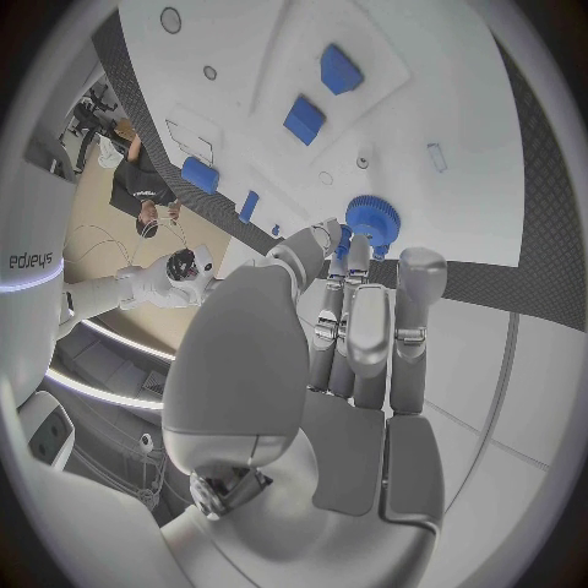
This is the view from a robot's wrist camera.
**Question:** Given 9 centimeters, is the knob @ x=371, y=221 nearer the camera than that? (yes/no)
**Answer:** No

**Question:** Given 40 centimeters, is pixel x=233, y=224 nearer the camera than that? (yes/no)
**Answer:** No

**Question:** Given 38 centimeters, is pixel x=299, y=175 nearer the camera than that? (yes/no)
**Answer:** Yes

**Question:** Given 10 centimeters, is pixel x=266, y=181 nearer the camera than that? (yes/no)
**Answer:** No

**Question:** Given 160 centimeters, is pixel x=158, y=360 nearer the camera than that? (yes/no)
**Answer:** No

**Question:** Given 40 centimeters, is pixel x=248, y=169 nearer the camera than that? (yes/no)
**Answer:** Yes

